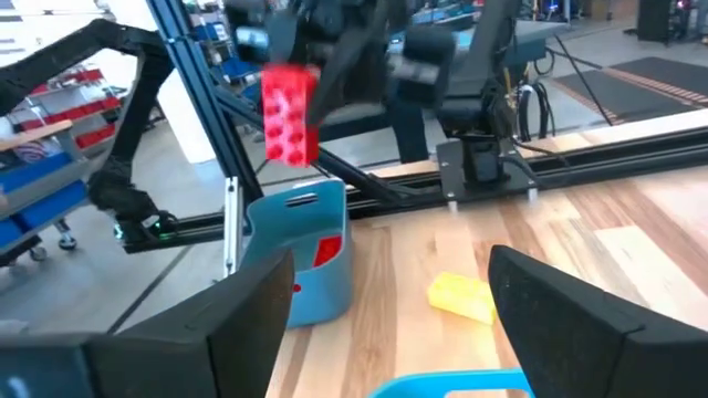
**With +z pointing forward from the camera, does the yellow block at (458, 293) have the lesser z coordinate compared with the red block at (289, 82)?**
No.

**Would shifting the gripper slightly rightward, as seen by the camera, bring it nearer to the red block at (289, 82)?**
No.

**Which of the gripper's sides, right or left, faces away from the red block at (289, 82) from the wrist camera's view?**
Right.

